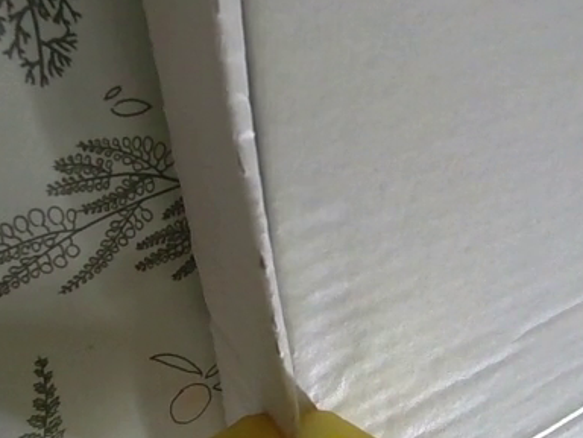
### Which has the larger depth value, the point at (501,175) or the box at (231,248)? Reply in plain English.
I'd go with the point at (501,175).

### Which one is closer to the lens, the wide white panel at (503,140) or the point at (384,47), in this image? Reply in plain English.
The point at (384,47) is in front.

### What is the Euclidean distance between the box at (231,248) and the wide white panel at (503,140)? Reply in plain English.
Straight line: 75 mm.

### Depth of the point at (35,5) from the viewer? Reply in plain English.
Around 76 mm.

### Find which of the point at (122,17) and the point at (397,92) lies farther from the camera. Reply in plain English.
The point at (397,92) is further.

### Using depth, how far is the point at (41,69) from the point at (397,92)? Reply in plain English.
approx 66 mm

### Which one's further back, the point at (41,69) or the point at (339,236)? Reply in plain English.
It's the point at (339,236).

